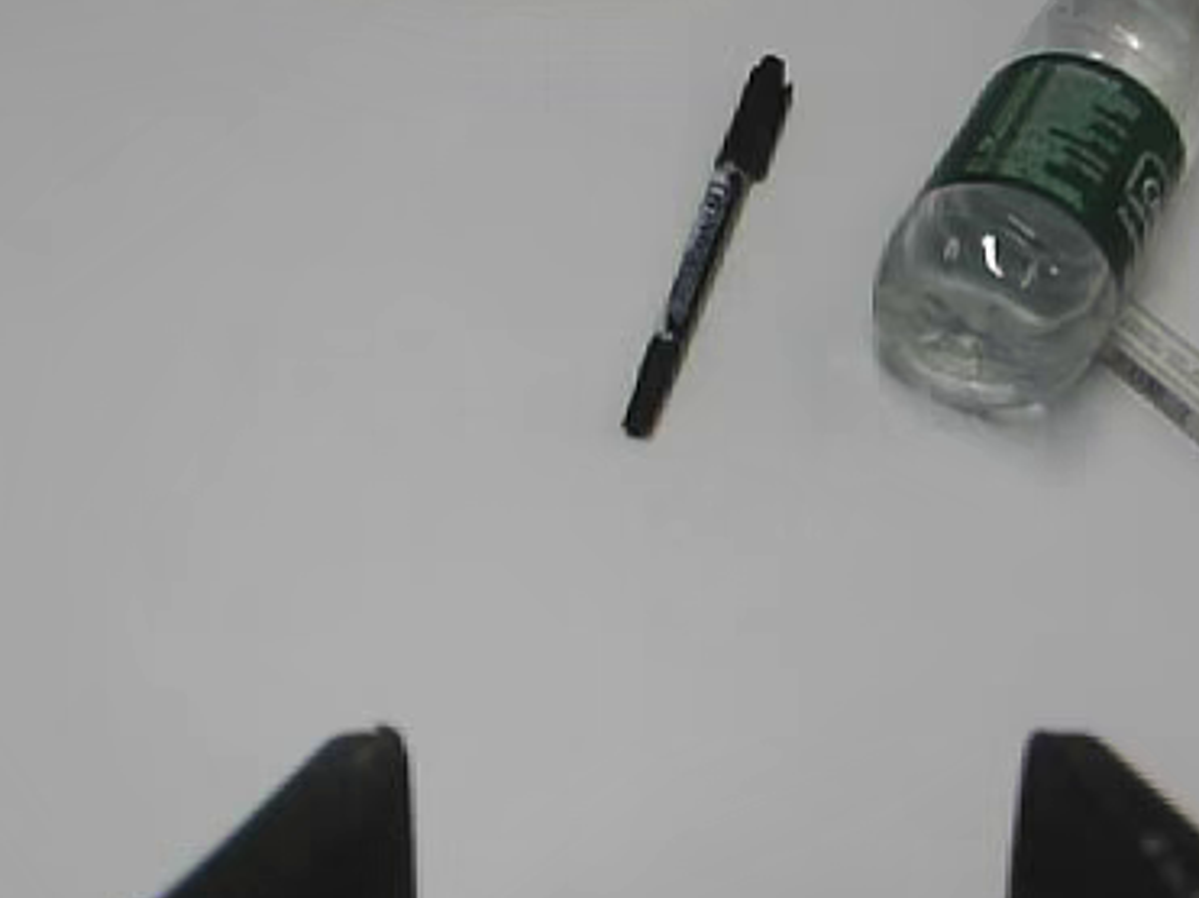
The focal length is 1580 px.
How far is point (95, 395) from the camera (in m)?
0.421
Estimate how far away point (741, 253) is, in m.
0.454
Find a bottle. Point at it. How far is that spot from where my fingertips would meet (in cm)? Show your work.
Where the fingertips would meet: pixel (702, 840), depth ≈ 12.0 cm
Bottle: pixel (1000, 292), depth ≈ 39.1 cm
Forward = object depth - fingertip depth = 39.1 - 12.0 = 27.1 cm
Right of the fingertips ≈ 7.8 cm
Down from the fingertips ≈ -6.4 cm
Distance = √(forward² + right² + down²) = √(27.1² + 7.8² + (-6.4)²) = 28.9 cm
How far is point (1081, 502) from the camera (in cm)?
40.9
